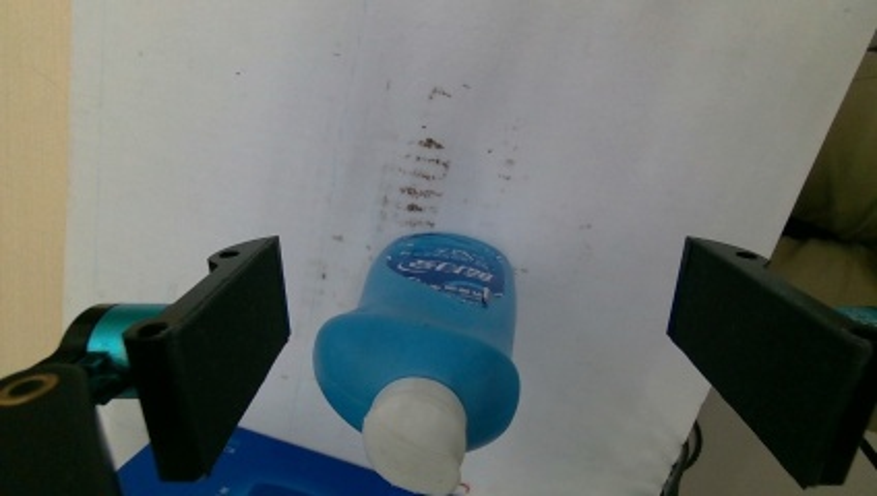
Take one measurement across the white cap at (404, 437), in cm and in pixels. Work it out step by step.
Physical size ≈ 3.0 cm
Opposite edges: (365, 437), (464, 437)
Apparent size = 464 - 365 = 99 px
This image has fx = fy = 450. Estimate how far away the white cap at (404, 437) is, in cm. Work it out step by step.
Distance = focal length · physical size / apparent size = 450 · 3.0 / 99 = 13.6 cm
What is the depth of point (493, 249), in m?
0.309
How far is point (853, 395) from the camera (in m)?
0.064
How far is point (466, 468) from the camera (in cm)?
36.3
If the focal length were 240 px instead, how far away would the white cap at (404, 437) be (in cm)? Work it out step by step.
Distance = focal length · physical size / apparent size = 240 · 3.0 / 99 = 7.3 cm
